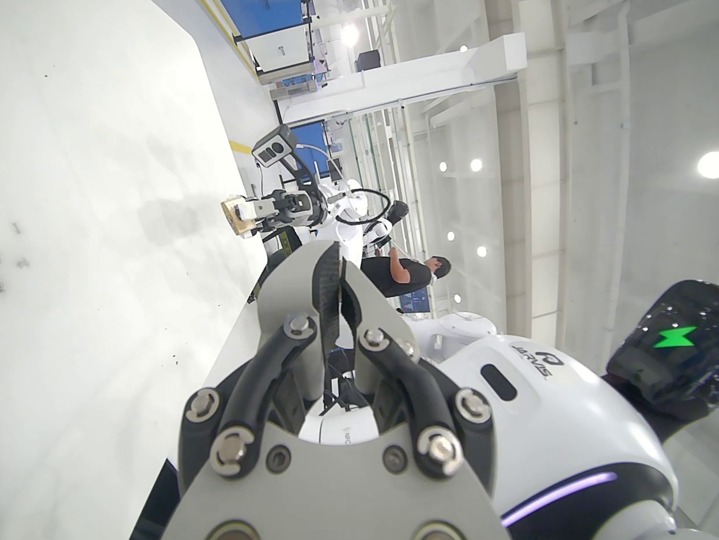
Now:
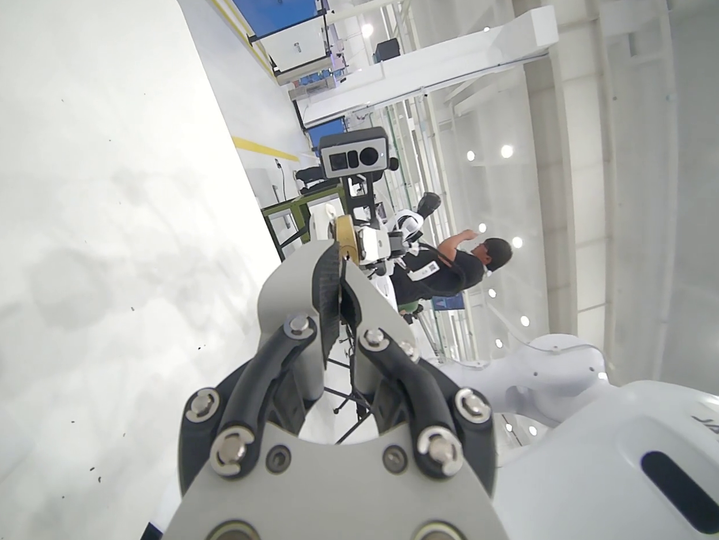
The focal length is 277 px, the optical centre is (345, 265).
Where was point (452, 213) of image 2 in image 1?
[423, 220]
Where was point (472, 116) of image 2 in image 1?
[446, 129]
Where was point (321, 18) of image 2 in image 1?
[307, 25]
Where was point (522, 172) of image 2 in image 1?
[489, 186]
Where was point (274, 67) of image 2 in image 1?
[257, 67]
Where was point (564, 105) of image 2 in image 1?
[526, 127]
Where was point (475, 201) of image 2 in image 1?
[446, 209]
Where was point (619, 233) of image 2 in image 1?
[569, 245]
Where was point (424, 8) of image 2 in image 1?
[407, 23]
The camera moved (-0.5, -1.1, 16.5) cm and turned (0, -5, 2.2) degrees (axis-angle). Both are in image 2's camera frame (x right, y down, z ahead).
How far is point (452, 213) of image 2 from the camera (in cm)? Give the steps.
Match in image 1: (423, 220)
Lens distortion: small
Corrected for the turn = (423, 220) rotated by (0, 5, -2.2) degrees = (448, 215)
Disparity in x = 448 - 452 = -4 px, too small to triangulate
Depth ≈ 546.1 cm
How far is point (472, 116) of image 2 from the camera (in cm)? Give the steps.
Match in image 1: (446, 129)
Lens distortion: small
Corrected for the turn = (446, 129) rotated by (0, 5, -2.2) degrees = (469, 120)
Disparity in y = 120 - 116 = 4 px, too small to triangulate
Depth ≈ 463.7 cm
